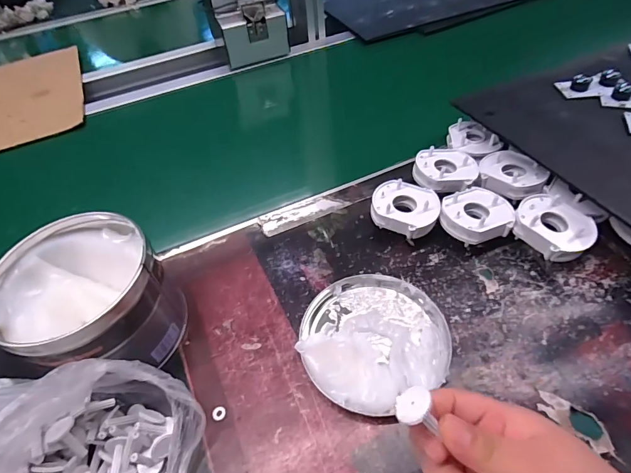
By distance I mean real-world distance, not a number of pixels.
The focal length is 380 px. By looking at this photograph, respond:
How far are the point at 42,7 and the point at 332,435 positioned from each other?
135.3 centimetres

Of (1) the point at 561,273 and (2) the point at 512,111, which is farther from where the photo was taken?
(2) the point at 512,111

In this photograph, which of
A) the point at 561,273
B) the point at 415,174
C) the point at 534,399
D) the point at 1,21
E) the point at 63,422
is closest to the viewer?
the point at 63,422

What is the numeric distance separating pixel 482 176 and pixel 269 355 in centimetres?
30.5

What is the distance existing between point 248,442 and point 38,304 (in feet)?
0.682

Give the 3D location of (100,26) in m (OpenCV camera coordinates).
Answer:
(-0.839, -0.819, 1.468)

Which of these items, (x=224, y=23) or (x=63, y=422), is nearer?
(x=63, y=422)

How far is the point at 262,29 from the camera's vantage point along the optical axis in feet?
2.324

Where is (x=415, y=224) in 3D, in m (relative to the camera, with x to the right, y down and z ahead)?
(0.102, -0.012, 0.390)

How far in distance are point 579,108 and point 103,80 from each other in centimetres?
84.5

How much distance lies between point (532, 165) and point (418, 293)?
0.696 feet

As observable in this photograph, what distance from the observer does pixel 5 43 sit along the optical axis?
3.307 ft

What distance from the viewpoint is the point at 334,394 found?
30.7cm

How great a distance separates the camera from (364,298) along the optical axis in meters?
0.376

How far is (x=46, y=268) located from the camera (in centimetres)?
33.6

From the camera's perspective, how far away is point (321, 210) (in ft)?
1.524

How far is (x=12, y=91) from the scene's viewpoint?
732 mm

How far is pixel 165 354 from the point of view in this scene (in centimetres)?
34.3

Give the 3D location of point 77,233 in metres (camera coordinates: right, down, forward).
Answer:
(-0.216, -0.003, 0.342)

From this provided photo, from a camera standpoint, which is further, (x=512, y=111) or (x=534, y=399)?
(x=512, y=111)

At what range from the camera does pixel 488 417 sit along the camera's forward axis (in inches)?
8.18

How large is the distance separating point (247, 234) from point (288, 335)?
0.461 feet

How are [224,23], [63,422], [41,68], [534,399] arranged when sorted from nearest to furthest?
[63,422], [534,399], [224,23], [41,68]
